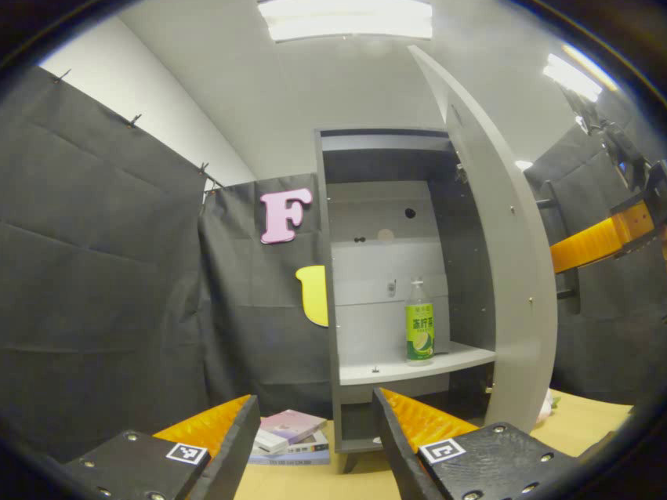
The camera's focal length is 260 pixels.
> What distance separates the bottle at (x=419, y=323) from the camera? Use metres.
0.505m.
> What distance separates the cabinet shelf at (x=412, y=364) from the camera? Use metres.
0.497m.
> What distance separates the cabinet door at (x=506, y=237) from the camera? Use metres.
0.423m.
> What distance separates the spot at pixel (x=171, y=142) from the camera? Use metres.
1.490m.
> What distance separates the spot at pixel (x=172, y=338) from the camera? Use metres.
0.846m.
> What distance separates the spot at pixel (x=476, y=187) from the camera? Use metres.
0.520m.
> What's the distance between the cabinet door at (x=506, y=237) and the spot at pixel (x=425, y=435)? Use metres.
0.482m.
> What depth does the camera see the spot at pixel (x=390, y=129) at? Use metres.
0.623m.
